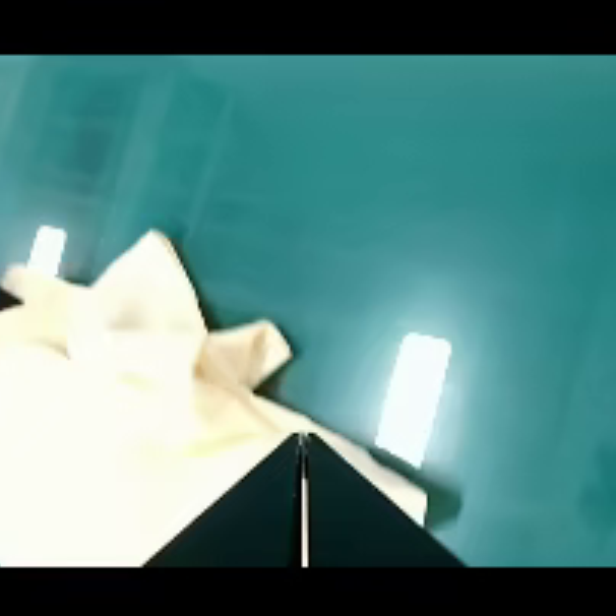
1. What's the z-distance of pixel (519, 318) from the camera?
0.43 metres
2. What's the z-distance of pixel (474, 468) from the camera?
0.42 metres
3. What's the z-distance of pixel (440, 504) from the camera?
0.43 metres
4. What's the z-distance of pixel (562, 394) from the camera?
0.41 metres
5. What's the z-distance of pixel (309, 199) from the camera?
0.51 metres
6. What's the z-distance of pixel (117, 385) from the camera?
0.53 metres
